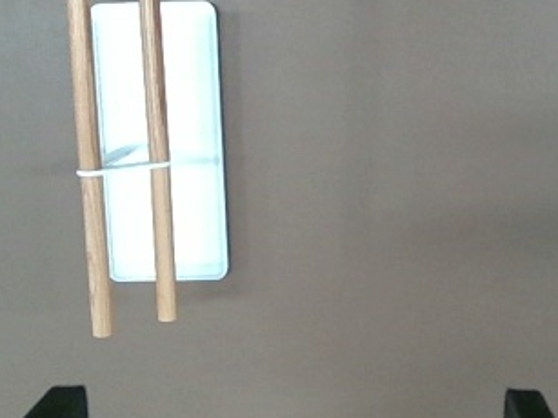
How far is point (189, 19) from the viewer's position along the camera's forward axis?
23.18 inches

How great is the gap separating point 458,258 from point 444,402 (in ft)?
0.447

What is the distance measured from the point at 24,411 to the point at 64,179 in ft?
0.731

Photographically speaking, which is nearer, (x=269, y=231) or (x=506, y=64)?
(x=506, y=64)

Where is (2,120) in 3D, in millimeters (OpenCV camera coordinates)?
(-238, -77, 626)

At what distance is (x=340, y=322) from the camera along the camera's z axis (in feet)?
2.096

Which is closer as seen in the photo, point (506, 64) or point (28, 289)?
point (506, 64)

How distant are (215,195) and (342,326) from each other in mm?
164

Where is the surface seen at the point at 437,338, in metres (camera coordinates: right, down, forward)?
(0.144, 0.117, 0.635)

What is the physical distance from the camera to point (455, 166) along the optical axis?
0.602 m

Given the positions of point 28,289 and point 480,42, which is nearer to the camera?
point 480,42

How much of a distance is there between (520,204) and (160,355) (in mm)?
350

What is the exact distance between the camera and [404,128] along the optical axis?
0.599 meters

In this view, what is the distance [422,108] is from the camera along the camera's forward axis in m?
0.594

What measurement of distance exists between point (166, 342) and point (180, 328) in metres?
0.019

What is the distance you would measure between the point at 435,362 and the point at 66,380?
33.7 cm

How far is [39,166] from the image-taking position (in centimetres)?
63.2

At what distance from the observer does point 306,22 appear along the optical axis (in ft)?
1.929

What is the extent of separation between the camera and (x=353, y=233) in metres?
0.621

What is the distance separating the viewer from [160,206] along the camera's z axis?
54.6 centimetres

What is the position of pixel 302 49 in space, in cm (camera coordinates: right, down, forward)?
(2.1, -13.5, 59.3)
